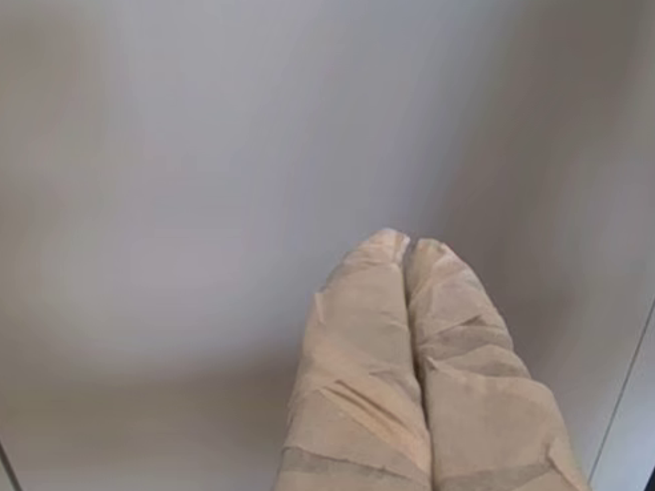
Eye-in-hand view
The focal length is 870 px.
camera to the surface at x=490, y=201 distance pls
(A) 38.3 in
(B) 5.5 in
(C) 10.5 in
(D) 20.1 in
(D) 20.1 in
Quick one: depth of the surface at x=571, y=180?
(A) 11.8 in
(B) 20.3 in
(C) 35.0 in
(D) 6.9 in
(B) 20.3 in
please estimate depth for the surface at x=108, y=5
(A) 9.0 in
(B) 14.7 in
(B) 14.7 in
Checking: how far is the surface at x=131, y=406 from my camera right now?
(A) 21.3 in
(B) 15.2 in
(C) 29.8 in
(A) 21.3 in
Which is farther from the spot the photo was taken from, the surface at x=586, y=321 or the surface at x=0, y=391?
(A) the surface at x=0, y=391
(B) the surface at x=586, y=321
(B) the surface at x=586, y=321
